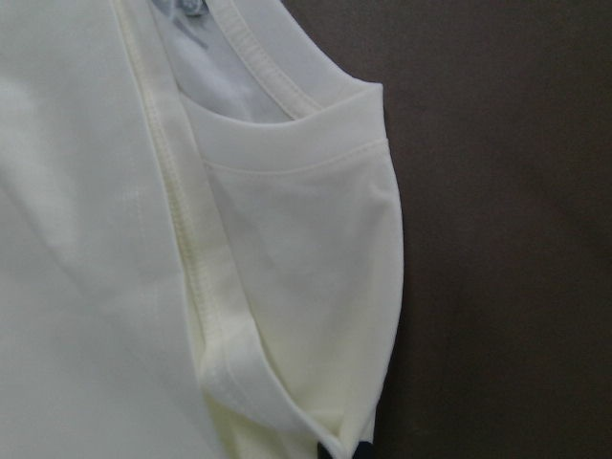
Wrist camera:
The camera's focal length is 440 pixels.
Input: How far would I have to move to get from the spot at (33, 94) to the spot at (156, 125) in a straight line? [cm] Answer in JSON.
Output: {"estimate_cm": 6.7}
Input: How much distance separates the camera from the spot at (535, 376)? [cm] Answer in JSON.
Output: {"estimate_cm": 15.6}
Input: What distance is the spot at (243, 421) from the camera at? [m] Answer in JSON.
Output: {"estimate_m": 0.174}
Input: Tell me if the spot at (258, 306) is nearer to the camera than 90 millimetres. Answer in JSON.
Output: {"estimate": false}
